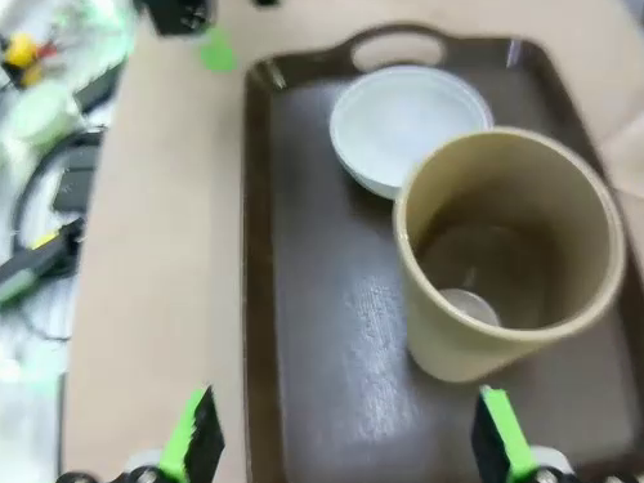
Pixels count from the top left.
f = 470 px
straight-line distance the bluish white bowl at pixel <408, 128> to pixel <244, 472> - 28.0 cm
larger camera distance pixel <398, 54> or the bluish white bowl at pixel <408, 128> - Pixel <398, 54>
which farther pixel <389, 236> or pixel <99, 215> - Pixel <99, 215>
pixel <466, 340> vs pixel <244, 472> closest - Pixel <466, 340>
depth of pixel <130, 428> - 30.4 cm
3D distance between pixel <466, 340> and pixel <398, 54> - 33.0 cm
